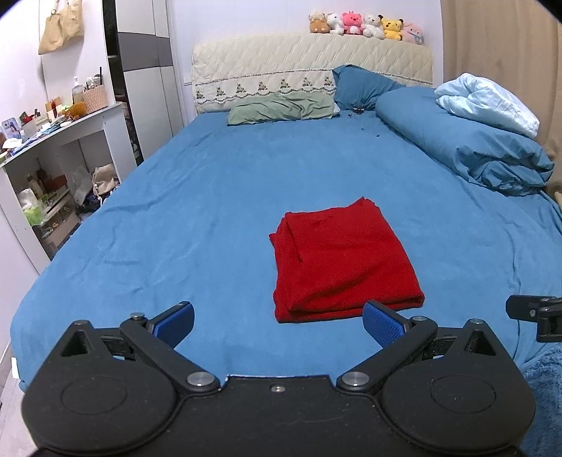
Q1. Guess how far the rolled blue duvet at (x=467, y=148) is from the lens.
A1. 24 inches.

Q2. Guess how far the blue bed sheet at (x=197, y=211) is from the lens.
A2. 24 inches.

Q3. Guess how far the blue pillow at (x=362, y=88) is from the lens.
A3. 53 inches.

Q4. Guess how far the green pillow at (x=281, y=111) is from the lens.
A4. 52 inches.

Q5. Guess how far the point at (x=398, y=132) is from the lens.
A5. 40 inches.

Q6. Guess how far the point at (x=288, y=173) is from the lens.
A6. 30 inches.

